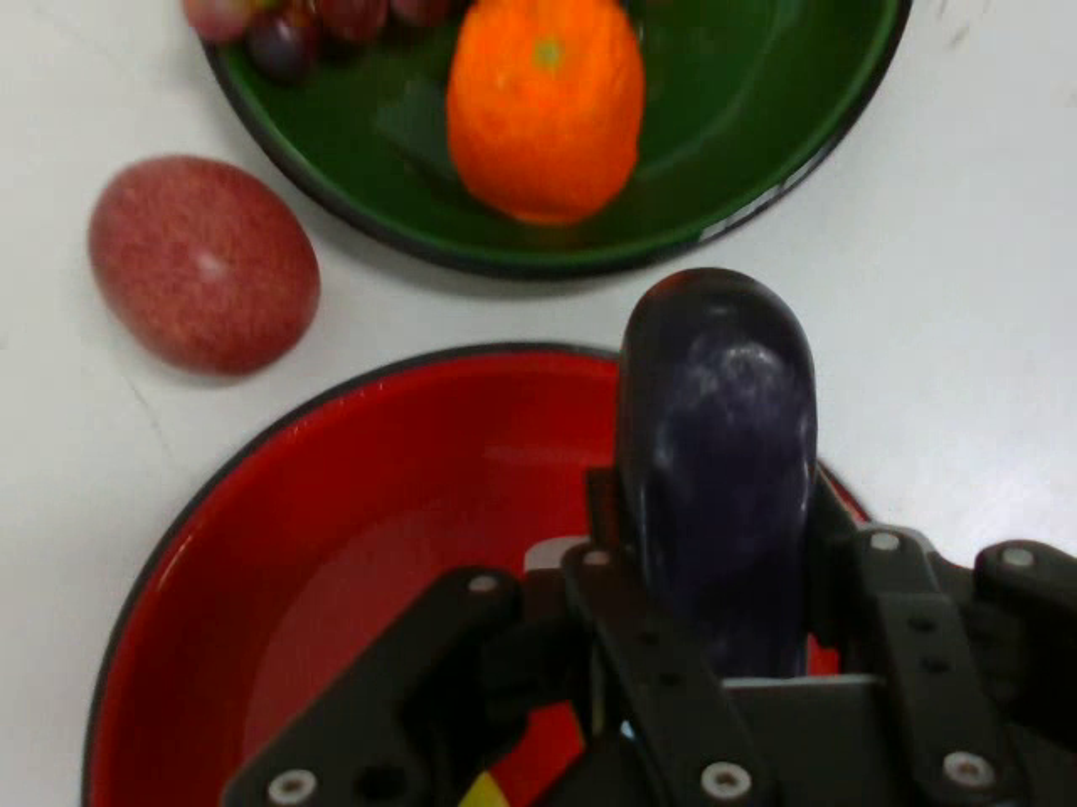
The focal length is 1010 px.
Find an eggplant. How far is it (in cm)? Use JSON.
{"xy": [719, 463], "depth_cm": 16.5}
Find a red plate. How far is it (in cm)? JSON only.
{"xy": [339, 538], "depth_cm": 31.4}
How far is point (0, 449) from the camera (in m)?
0.329
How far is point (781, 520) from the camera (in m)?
0.166
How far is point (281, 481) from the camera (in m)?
0.296
